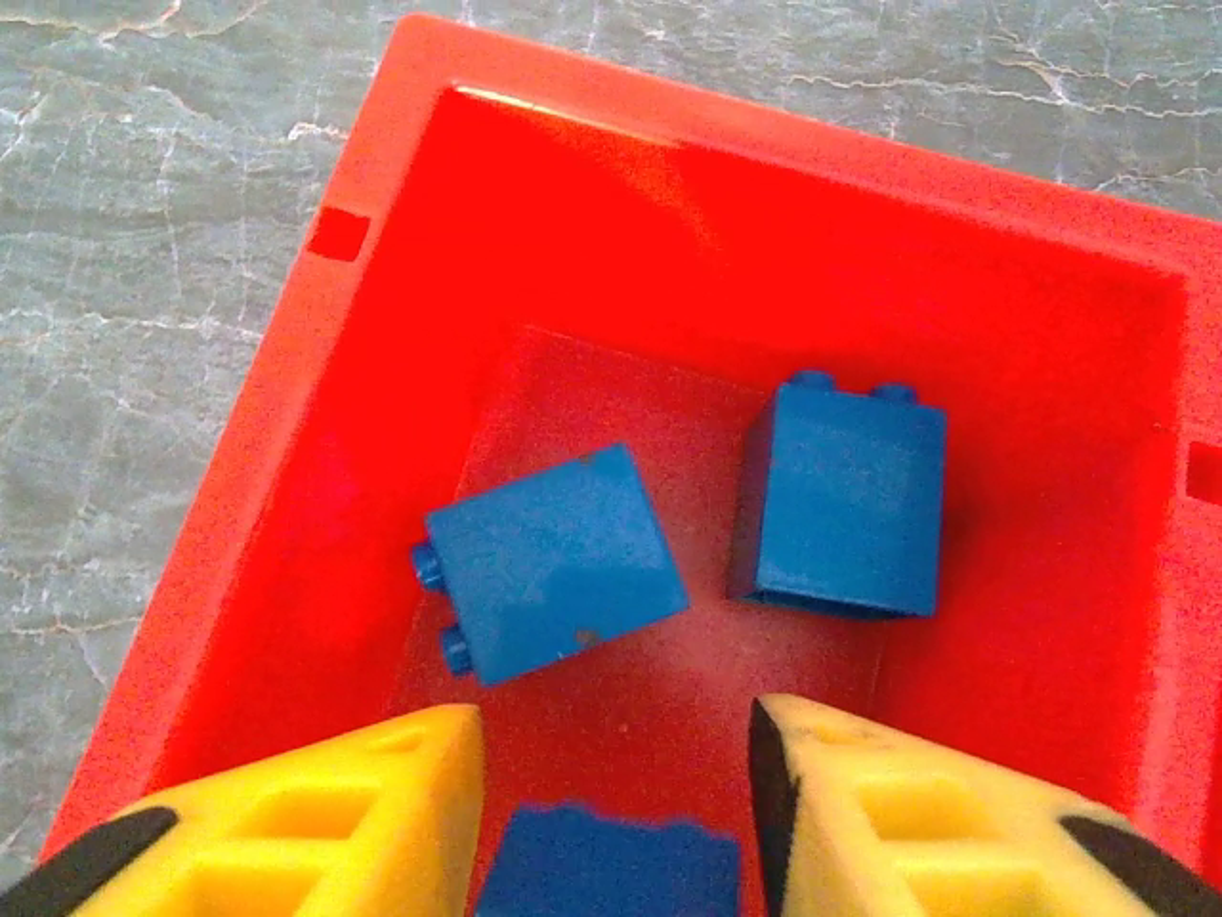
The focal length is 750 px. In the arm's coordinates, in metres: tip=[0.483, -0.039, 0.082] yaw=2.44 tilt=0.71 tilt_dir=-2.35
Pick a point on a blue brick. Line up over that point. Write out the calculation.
Blue brick: at (602, 866)
Where the gripper would land: (595, 705)
Offset right in the picture ≈ -0.001 m
Offset up in the picture ≈ -0.013 m
Picture right, in the arm's axes = (cos(yaw), sin(yaw)) = (cos(2.44), sin(2.44)) = (-0.764, 0.645)
Picture up, in the arm's axes = (-sin(yaw), cos(yaw)) = (-0.645, -0.764)
Move = offset right · picture right + offset up · picture up = -0.001 · (-0.764, 0.645) + (-0.013) · (-0.645, -0.764) = (0.009, 0.009) m
Goal = tip + move = (0.483, -0.039) + (0.009, 0.009) = (0.492, -0.030) m
Length of the move = √(0.009² + 0.009²) = 0.013 m
Lined up to begin with (within 0.02 m)? 0.013 < 0.02, so yes
